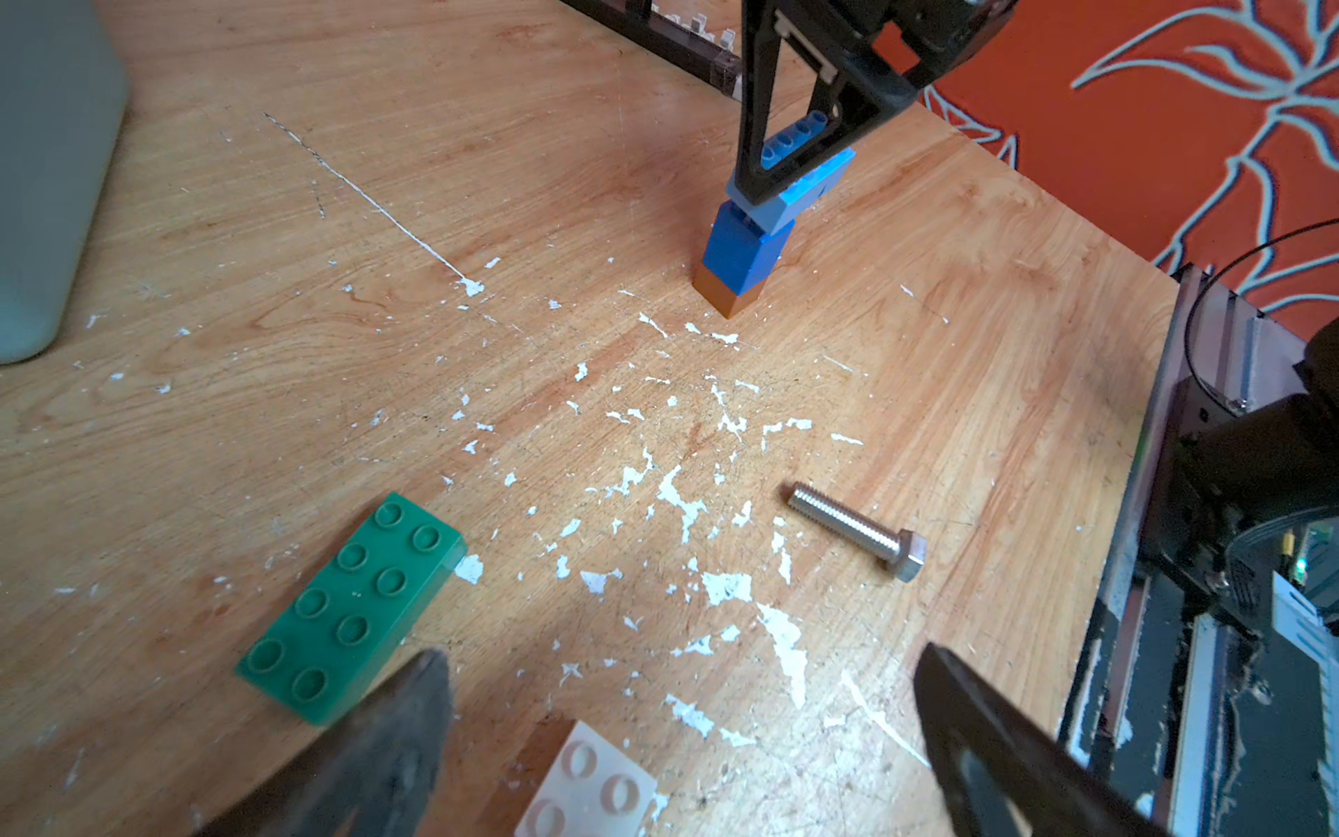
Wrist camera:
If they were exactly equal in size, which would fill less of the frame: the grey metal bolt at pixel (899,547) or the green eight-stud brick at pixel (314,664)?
The grey metal bolt
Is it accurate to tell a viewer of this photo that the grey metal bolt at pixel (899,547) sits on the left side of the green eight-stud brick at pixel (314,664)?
No
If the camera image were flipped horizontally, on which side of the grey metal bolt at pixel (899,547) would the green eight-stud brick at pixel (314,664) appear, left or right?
Right
